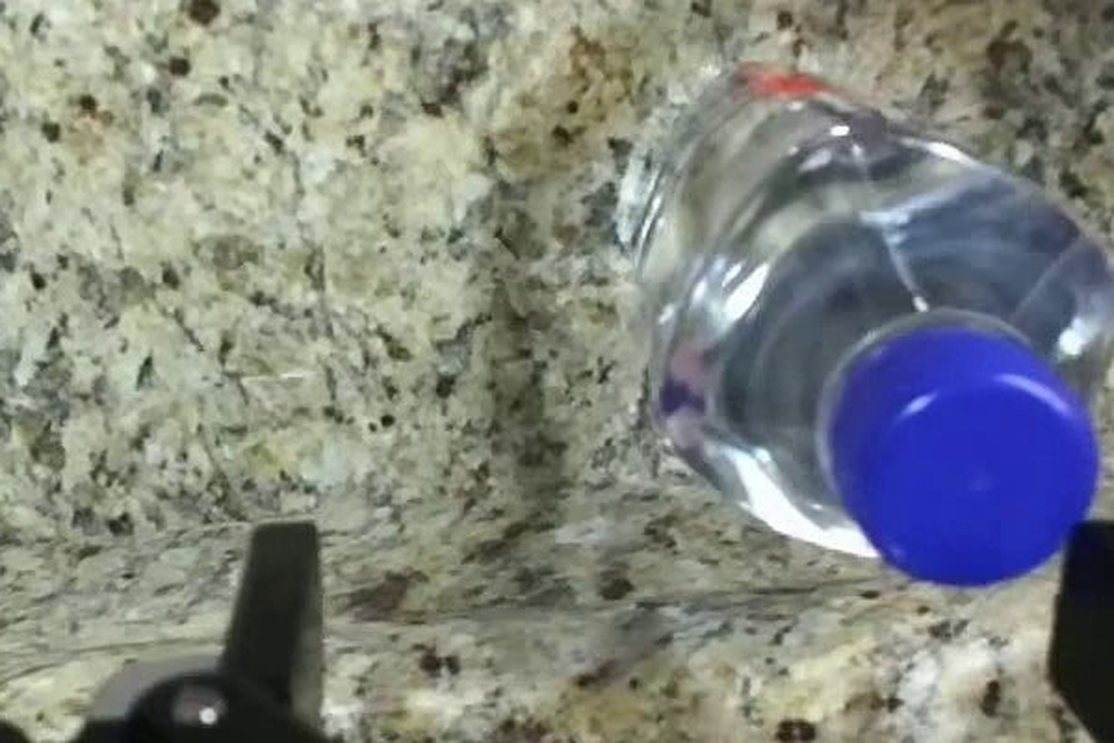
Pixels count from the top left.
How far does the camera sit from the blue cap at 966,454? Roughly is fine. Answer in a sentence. The depth is 16 centimeters.
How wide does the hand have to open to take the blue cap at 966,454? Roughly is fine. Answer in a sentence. I'd estimate 3 centimeters.
